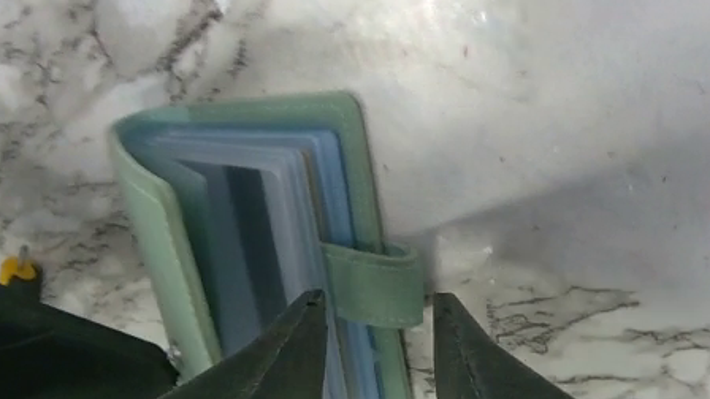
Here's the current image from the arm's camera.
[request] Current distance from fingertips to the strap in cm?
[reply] 1.7 cm
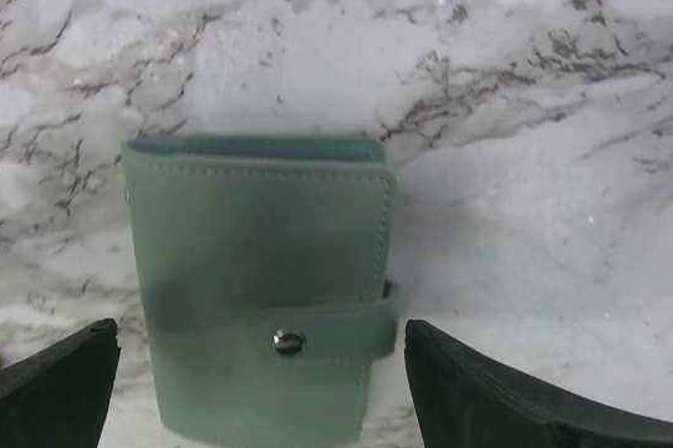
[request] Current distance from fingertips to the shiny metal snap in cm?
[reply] 1.0 cm
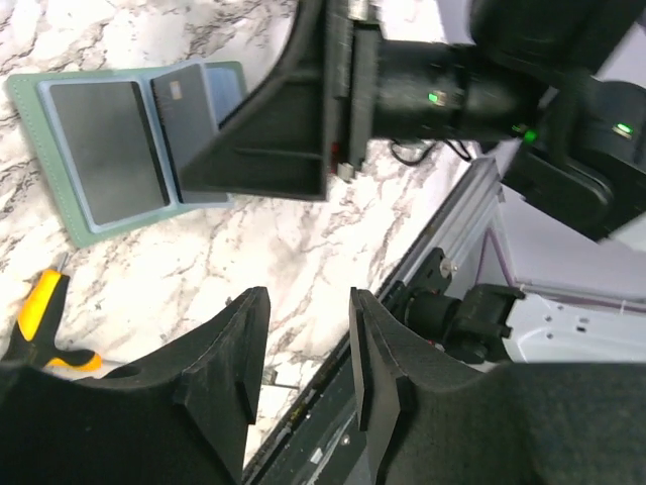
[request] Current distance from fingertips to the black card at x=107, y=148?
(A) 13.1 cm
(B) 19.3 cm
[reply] B
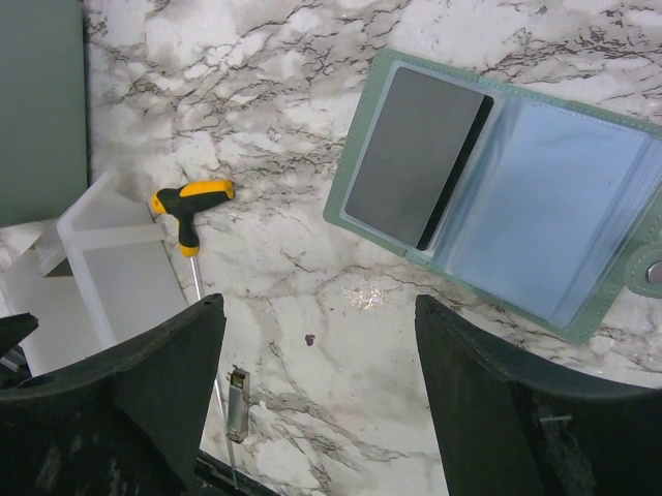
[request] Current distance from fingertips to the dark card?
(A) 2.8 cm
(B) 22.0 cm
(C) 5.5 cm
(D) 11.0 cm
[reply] D
